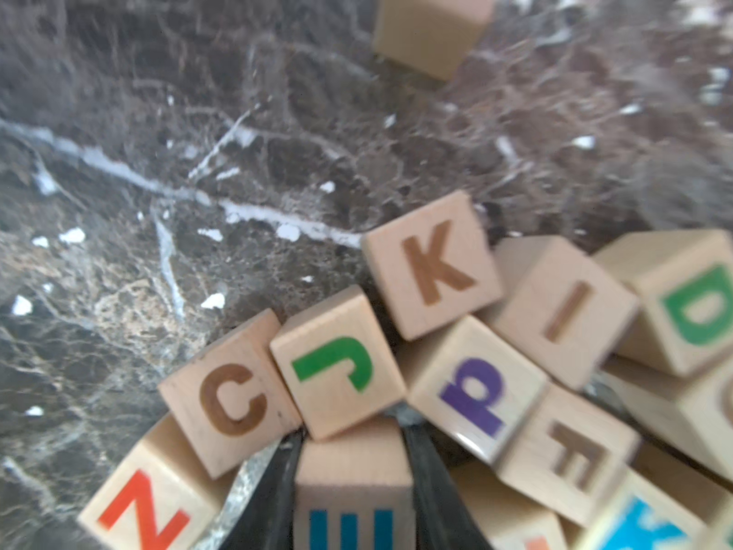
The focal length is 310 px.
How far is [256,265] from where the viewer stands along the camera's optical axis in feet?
0.359

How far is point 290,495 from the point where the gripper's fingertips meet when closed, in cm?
2.8

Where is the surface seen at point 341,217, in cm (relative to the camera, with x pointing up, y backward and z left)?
(2.0, -11.1, 0.9)

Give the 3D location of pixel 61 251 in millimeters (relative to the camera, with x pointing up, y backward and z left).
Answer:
(8, -104, 110)

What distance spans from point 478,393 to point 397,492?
0.032m

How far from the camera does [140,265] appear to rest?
0.349 feet

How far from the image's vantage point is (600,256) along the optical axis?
0.114m

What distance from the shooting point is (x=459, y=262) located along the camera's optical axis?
0.085m

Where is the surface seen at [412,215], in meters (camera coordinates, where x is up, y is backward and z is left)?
(0.015, -0.083, -0.012)

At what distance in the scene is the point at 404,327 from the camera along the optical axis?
0.085m

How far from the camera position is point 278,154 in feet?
0.353

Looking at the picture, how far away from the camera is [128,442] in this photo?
0.111 m

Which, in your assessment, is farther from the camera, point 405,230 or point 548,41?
point 548,41

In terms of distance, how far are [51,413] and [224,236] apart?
0.291ft

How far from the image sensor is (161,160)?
0.104 m

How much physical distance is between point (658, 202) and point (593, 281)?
0.062 meters

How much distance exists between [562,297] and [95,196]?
154mm

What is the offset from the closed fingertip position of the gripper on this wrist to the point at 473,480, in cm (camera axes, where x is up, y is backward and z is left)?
(-1.7, -1.2, -4.2)

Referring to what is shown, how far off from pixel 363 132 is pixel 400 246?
49 millimetres

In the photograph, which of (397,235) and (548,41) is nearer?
(397,235)

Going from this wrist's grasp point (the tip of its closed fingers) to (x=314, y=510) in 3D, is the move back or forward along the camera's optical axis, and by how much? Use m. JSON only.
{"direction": "back", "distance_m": 0.022}

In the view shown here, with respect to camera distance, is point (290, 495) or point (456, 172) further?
point (456, 172)

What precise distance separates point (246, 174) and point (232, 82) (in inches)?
1.20

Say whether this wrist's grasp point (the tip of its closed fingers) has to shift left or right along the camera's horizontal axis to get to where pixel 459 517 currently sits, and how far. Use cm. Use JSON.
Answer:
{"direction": "right", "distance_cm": 2.4}

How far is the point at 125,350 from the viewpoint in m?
0.108
